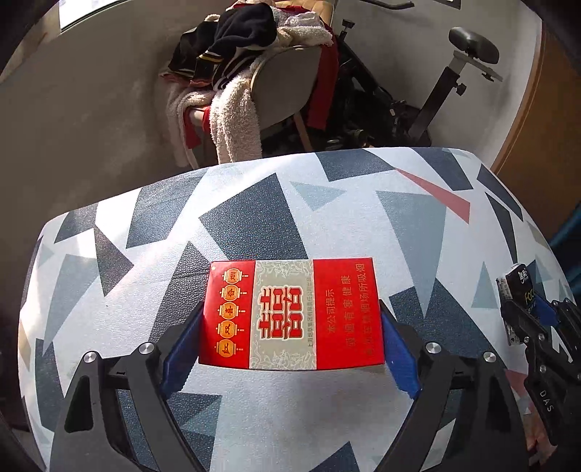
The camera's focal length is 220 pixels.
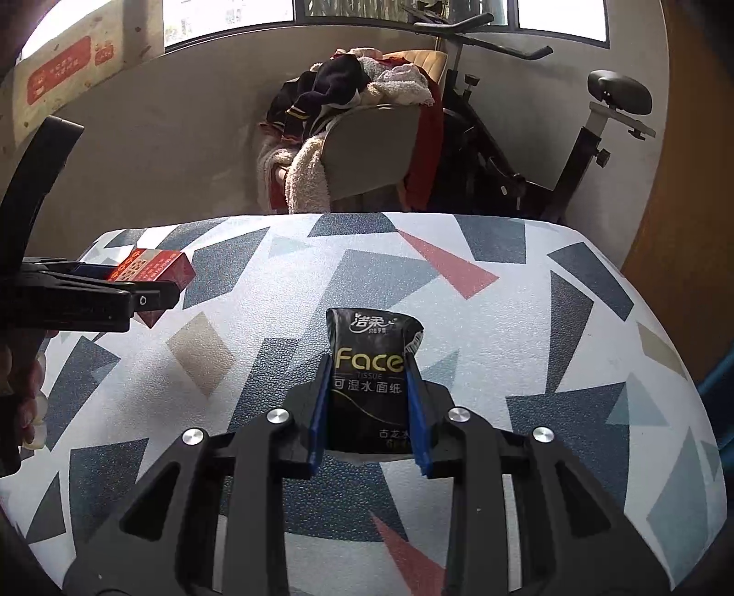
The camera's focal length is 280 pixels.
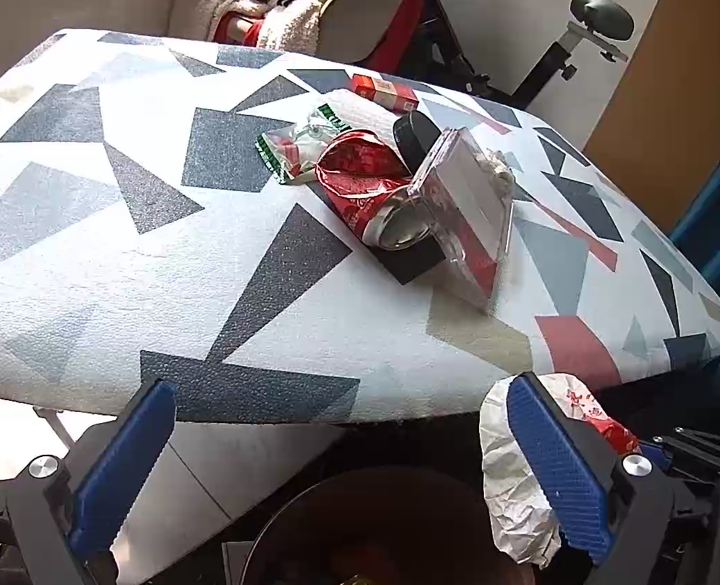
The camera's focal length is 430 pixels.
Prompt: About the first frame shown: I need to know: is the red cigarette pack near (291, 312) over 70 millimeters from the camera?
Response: Yes

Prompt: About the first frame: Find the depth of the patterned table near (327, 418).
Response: About 127 millimeters

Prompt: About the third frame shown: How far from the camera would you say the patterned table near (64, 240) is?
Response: About 228 millimeters

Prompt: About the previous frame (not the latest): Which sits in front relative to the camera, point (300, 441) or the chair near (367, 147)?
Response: Point (300, 441)

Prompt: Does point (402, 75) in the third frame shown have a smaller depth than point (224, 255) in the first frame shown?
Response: No

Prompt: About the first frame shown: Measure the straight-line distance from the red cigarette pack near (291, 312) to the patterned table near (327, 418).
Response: About 106 millimeters

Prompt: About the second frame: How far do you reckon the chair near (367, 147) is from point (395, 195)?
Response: About 228 millimeters

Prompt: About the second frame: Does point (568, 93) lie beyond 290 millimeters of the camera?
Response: Yes

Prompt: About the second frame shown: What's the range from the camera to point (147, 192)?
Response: About 813 millimeters

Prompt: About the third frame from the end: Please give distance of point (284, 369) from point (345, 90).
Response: About 1047 millimeters

